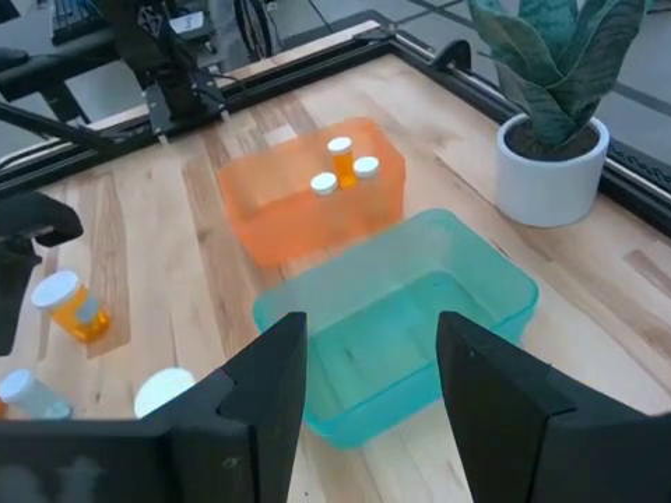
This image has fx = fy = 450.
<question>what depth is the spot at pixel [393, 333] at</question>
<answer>39.2 cm</answer>
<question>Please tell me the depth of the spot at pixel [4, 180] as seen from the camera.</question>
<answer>72.2 cm</answer>
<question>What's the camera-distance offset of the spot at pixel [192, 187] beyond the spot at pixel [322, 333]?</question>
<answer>21.9 cm</answer>
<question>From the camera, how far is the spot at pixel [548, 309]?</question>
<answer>37.9 cm</answer>
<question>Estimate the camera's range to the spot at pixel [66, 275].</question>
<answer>43.2 cm</answer>
